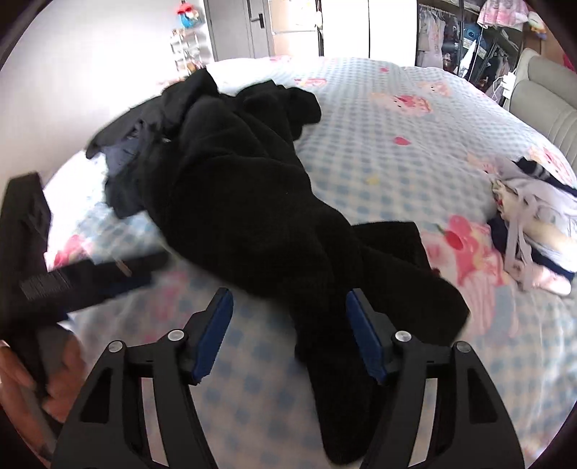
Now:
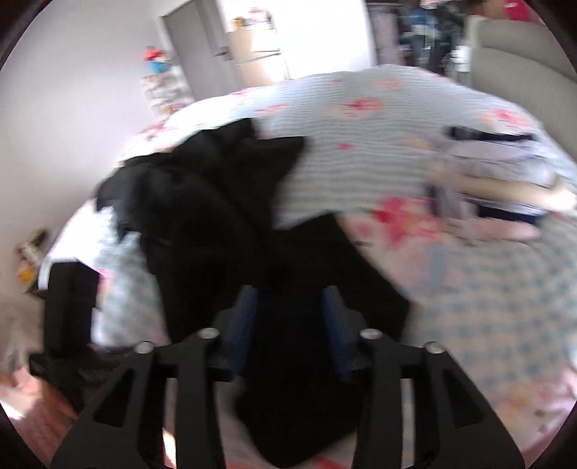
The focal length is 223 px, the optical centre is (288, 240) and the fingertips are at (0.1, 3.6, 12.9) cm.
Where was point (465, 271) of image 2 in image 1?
[521, 321]
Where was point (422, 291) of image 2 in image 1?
[489, 339]
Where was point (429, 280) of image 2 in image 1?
[494, 327]
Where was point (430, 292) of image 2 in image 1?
[495, 341]
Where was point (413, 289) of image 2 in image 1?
[483, 336]
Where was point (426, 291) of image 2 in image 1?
[492, 339]
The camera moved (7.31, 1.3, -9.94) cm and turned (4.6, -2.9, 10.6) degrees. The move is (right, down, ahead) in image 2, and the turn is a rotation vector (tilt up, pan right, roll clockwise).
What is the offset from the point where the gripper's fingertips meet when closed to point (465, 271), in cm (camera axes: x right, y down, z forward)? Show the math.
Same point in image 1: (521, 321)
Lens distortion: too large to triangulate
Estimated depth ≈ 22.2 cm
Right of the camera ≈ 23.3 cm
Down from the camera ≈ 4.0 cm
From the fingertips = (right, down, depth) - fingertips = (23.3, 4.0, 22.2) - (0.1, 3.6, 12.9) = (23.2, 0.4, 9.3) cm
Would the fingertips close on that exact spot? no
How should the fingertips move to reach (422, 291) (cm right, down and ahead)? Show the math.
Same point in image 1: (489, 339)
Lens distortion: too large to triangulate
Estimated depth ≈ 22.5 cm
Right of the camera ≈ 16.0 cm
Down from the camera ≈ 6.1 cm
From the fingertips = (right, down, depth) - fingertips = (16.0, 6.1, 22.5) - (0.1, 3.6, 12.9) = (15.9, 2.5, 9.6) cm
Would the fingertips close on that exact spot? no
